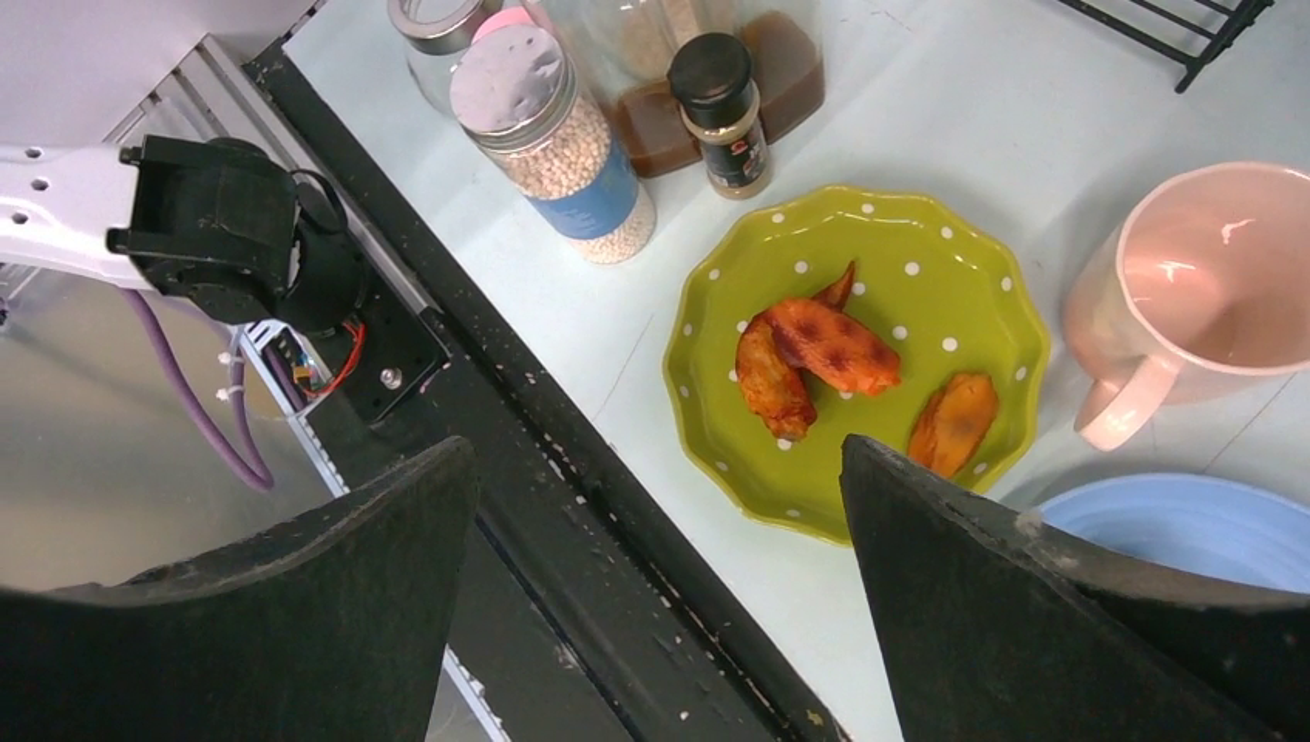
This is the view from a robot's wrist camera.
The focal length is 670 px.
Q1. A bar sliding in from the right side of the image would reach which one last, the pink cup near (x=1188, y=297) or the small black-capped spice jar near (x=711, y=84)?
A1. the small black-capped spice jar

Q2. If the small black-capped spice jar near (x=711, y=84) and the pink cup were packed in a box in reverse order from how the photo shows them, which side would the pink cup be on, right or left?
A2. left

